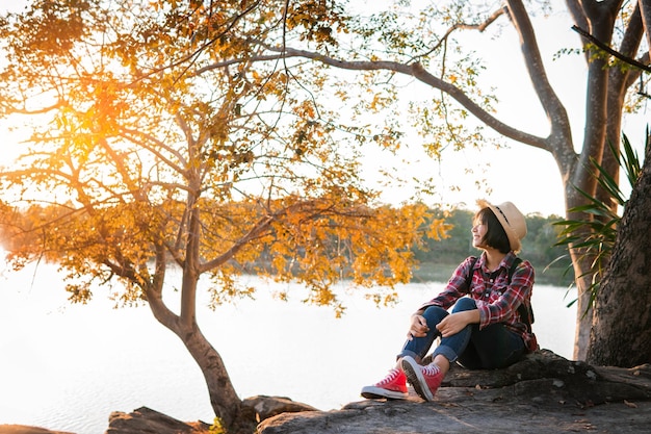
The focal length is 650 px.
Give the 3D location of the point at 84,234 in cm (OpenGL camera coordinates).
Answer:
(-261, -19, -709)

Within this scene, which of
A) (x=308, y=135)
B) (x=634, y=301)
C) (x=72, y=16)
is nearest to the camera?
(x=634, y=301)

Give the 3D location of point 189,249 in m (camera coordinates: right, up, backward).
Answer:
(-1.67, -0.40, -8.05)

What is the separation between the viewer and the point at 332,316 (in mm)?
20594

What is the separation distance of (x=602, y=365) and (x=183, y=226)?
491 centimetres

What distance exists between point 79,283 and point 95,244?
2.56 ft

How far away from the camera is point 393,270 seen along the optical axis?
7238mm

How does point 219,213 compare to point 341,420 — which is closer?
point 341,420

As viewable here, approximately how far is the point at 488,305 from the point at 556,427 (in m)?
0.55

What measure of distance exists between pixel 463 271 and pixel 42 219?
5.41 metres

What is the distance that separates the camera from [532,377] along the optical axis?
2871 mm

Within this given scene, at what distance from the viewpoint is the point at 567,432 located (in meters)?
2.33

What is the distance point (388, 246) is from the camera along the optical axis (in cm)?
727

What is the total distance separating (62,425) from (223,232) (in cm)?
462

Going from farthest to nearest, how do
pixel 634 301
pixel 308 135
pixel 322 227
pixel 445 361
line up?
pixel 322 227
pixel 308 135
pixel 634 301
pixel 445 361

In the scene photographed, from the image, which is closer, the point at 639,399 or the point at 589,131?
the point at 639,399

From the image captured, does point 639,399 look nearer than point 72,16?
Yes

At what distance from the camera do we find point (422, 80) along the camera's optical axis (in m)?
7.22

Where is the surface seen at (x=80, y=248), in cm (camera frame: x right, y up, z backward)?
(-262, -33, -700)

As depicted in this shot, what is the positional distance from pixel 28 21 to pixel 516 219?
5076mm

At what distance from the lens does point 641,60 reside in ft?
25.2

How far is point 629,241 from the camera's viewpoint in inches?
131

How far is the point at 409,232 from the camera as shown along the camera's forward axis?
284 inches
